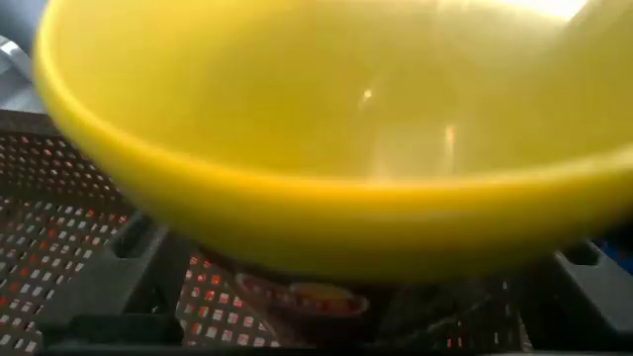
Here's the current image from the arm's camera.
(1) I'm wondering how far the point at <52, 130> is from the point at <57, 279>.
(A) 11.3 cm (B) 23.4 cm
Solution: (A) 11.3 cm
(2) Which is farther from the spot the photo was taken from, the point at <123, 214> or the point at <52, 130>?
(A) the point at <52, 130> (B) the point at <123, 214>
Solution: (B) the point at <123, 214>
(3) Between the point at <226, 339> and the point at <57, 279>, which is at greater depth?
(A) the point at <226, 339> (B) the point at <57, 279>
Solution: (B) the point at <57, 279>
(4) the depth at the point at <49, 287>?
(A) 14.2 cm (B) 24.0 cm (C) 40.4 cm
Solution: (B) 24.0 cm
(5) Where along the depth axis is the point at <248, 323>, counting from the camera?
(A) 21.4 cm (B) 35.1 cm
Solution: (A) 21.4 cm
